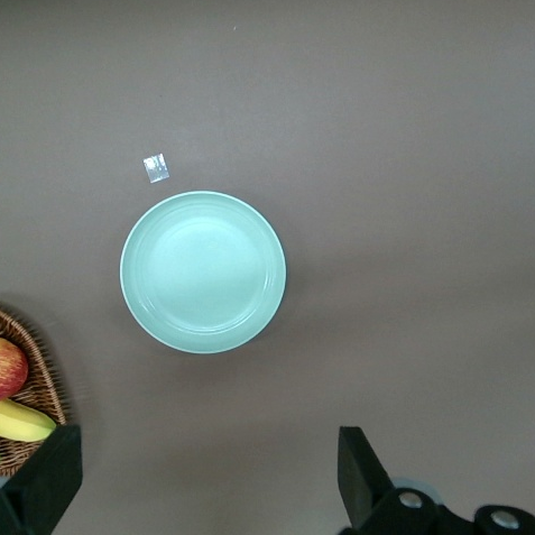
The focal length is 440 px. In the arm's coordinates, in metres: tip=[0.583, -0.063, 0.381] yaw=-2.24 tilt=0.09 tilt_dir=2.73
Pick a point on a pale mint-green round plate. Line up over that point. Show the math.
Pale mint-green round plate: pixel (202, 259)
Where the gripper would land: (223, 265)
Error right in the image ≈ -0.025 m
Error up in the image ≈ 0.008 m
Image right, in the arm's axes = (cos(yaw), sin(yaw)) = (cos(-2.24), sin(-2.24)) = (-0.620, -0.784)
Image up, in the arm's axes = (-sin(yaw), cos(yaw)) = (0.784, -0.620)
Move = error right × image right + error up × image up = -0.025 × (-0.620, -0.784) + 0.008 × (0.784, -0.620) = (0.022, 0.015) m
Goal = tip + move = (0.583, -0.063) + (0.022, 0.015) = (0.605, -0.048) m
Distance to move = √(0.022² + 0.015²) = 0.027 m
Lined up already (within 0.02 m)? 0.027 ≥ 0.02, so no
